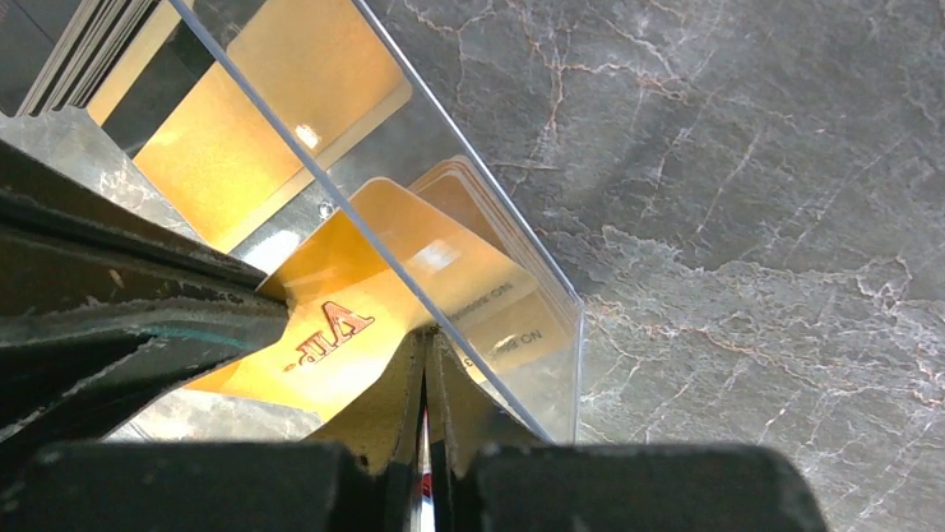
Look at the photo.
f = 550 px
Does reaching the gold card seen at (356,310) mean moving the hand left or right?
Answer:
left
